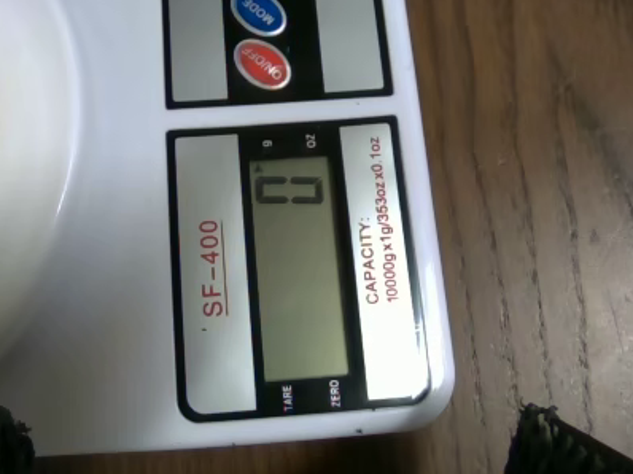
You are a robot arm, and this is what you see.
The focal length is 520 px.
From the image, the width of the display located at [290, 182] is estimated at 0.7 in.
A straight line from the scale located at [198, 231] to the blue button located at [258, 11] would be 2.4 in long.
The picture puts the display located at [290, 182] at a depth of 4.9 in.
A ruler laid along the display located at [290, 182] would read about 2.0 in.
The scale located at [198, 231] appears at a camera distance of 4.8 in.
